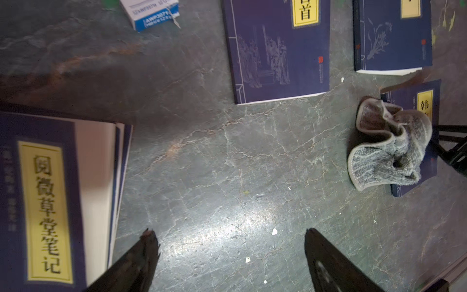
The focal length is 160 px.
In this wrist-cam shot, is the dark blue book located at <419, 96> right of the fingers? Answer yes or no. Yes
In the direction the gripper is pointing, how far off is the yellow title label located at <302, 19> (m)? 0.184 metres
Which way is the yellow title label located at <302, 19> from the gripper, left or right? Right
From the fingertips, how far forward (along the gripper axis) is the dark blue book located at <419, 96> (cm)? 24.0 centimetres
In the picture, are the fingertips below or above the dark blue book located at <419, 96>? Below
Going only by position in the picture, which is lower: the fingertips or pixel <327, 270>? Pixel <327, 270>
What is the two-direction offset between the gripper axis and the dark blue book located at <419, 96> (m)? 0.341 metres to the right, 0.027 metres up
